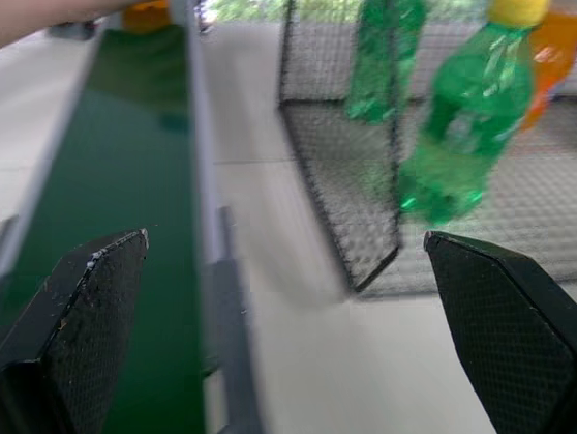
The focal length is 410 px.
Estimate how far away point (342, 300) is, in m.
0.243
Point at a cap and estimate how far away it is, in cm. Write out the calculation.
Pixel: (520, 6)
Endpoints: (491, 3), (546, 10)
Size in pixels = sqrt((546 - 491)^2 + (10 - 3)^2) = 55 px
True size: about 2.8 cm
Depth = focal length * true size / size in pixels = 410 * 2.8 / 55 = 20.9 cm
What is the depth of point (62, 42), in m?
0.539
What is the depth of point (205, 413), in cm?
12.6
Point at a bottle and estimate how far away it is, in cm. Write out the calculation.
Pixel: (483, 84)
Endpoints: (433, 81), (519, 122)
Size in pixels = sqrt((519 - 433)^2 + (122 - 81)^2) = 95 px
True size: about 5.7 cm
Depth = focal length * true size / size in pixels = 410 * 5.7 / 95 = 24.6 cm
